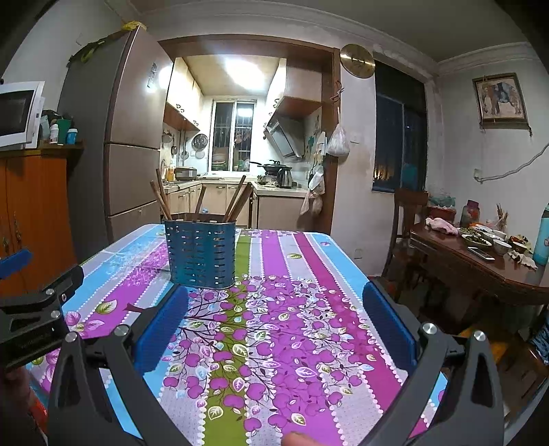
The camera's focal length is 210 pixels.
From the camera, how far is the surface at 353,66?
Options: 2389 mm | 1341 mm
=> 1341 mm
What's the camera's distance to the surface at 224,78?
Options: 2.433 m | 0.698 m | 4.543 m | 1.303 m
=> 2.433 m
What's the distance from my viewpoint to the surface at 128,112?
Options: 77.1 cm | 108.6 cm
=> 77.1 cm
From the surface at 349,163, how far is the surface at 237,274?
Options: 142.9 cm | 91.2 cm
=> 142.9 cm
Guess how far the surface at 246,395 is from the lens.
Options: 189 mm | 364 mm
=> 189 mm
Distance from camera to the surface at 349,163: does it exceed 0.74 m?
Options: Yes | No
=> Yes
